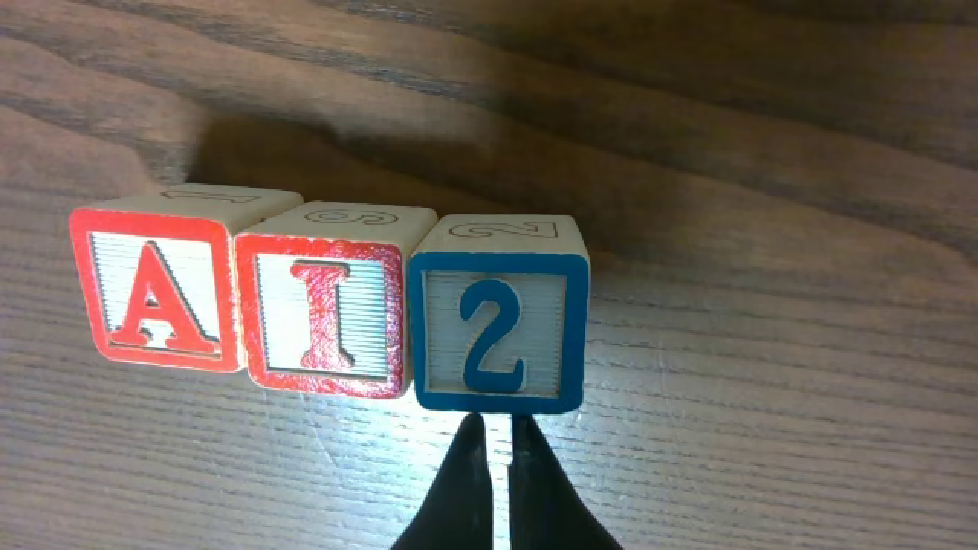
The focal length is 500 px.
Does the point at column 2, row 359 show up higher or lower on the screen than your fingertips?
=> higher
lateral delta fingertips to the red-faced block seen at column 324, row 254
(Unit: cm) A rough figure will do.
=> left by 3 cm
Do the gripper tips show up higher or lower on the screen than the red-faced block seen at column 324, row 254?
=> lower
